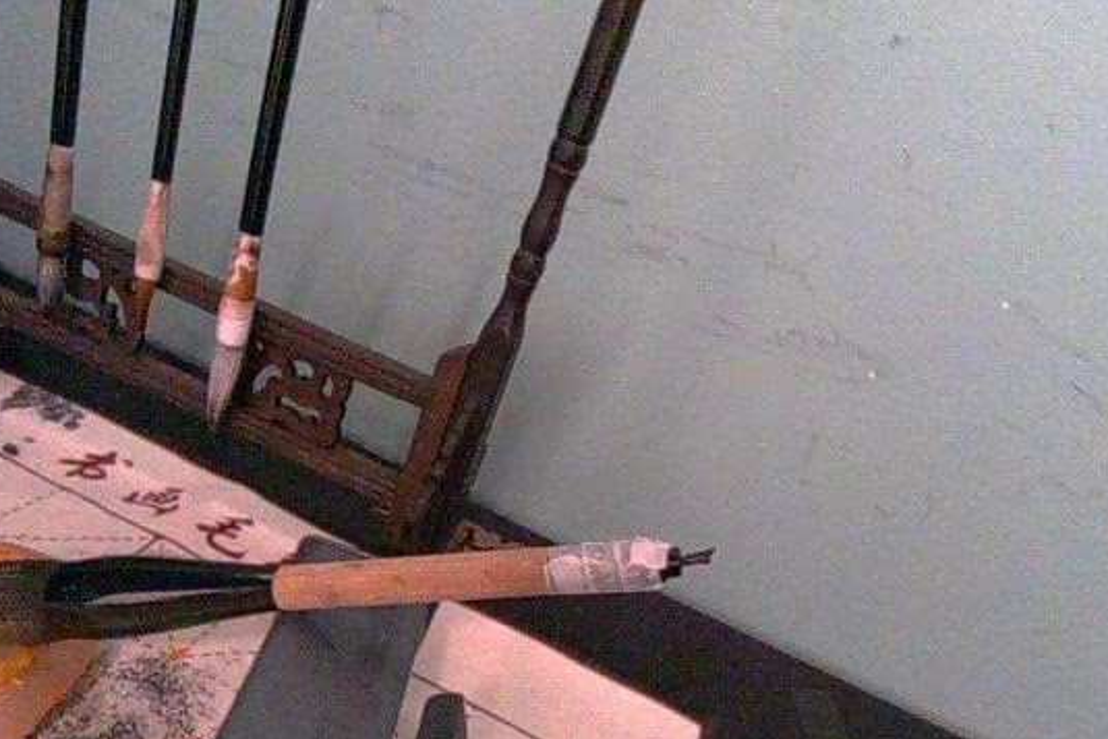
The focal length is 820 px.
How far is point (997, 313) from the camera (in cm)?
36.0
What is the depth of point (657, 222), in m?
0.386
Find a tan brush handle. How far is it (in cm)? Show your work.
Position in the image: (589, 568)
Edges: (272, 591), (666, 562)
Span in pixels = sqrt((666 - 272)**2 + (591 - 562)**2) = 395 px
Actual span ~ 11.1 cm
Distance from the camera = focal length * actual span / span in pixels = 820 * 11.1 / 395 = 23.0 cm
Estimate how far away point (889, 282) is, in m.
0.367
